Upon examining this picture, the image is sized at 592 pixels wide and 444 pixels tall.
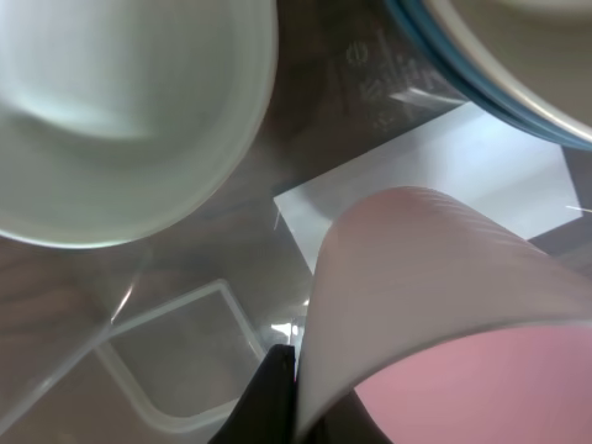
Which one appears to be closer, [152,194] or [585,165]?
[152,194]

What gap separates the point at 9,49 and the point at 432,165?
172 millimetres

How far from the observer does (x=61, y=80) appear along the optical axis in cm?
14.8

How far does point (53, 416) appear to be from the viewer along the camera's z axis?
0.22 metres

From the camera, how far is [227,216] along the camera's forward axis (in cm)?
18.7

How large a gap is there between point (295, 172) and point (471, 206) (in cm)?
8.2

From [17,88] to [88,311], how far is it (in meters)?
0.11

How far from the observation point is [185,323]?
0.20m

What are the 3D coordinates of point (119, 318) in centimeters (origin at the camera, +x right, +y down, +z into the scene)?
(-9.1, 5.0, 20.3)

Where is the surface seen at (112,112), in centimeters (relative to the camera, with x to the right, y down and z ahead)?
(-7.1, -4.2, 15.3)

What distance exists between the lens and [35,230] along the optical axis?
0.12 meters

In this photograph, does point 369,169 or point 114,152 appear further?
point 369,169

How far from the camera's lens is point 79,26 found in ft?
0.47

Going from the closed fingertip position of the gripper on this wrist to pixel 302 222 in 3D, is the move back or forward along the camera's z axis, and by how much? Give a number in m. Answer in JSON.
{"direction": "forward", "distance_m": 0.091}

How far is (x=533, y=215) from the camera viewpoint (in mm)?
185

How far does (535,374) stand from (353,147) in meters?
0.11

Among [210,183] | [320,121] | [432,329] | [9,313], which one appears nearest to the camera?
[432,329]

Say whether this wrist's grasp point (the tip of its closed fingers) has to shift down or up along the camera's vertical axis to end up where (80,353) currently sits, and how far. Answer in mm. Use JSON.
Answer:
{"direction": "down", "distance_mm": 36}

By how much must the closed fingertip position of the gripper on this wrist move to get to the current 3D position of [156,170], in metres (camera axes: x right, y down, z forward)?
(-0.050, -0.053, 0.052)

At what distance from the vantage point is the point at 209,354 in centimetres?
20.8

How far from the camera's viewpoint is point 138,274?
19.6cm

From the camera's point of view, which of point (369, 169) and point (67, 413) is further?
point (67, 413)

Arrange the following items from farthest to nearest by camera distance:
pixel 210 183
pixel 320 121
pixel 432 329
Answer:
pixel 320 121, pixel 210 183, pixel 432 329

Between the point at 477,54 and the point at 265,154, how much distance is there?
0.359ft

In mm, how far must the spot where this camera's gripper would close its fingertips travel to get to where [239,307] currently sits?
109

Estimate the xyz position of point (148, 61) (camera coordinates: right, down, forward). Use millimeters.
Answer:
(-56, -61, 150)

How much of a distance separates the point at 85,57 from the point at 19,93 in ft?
0.09
